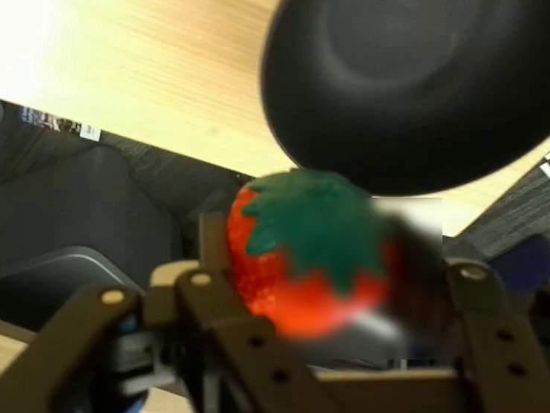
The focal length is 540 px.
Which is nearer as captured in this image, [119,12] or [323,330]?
[323,330]

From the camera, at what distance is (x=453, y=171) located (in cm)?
35.9

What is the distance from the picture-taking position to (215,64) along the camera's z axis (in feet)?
1.087

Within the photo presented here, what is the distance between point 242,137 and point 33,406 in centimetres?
30.1

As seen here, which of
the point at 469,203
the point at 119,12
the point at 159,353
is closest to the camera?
the point at 159,353

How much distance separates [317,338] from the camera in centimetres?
12.5

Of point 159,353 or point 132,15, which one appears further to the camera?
point 132,15

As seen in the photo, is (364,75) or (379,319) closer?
(379,319)

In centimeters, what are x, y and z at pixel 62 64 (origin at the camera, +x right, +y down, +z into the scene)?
(-12.9, -8.6, 32.5)

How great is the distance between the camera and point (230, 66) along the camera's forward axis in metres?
0.334

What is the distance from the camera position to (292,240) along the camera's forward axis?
5.22 inches

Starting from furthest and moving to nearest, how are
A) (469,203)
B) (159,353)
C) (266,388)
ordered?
1. (469,203)
2. (159,353)
3. (266,388)

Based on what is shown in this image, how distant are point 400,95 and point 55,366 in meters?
0.304

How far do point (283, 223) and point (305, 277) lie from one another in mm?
16

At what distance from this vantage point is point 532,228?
1.579m

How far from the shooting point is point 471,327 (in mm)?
100

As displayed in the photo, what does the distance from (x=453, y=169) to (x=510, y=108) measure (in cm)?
4.7

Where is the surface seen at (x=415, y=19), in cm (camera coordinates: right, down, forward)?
(7.9, -10.6, 32.7)

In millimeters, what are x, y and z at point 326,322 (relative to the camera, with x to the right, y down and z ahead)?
(12, 27, 125)

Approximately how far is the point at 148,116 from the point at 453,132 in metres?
0.194

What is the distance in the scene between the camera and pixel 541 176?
1458mm

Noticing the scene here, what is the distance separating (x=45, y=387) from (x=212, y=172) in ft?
4.147

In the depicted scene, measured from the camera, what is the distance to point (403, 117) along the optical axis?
1.178ft
